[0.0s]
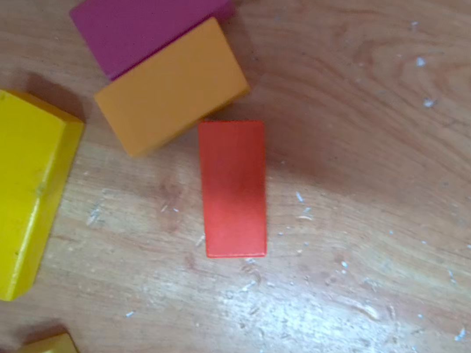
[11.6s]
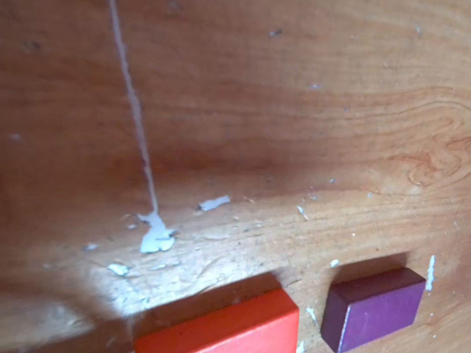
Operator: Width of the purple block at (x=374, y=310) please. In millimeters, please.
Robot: The physical width of the purple block at (x=374, y=310) comes out to 34 mm.
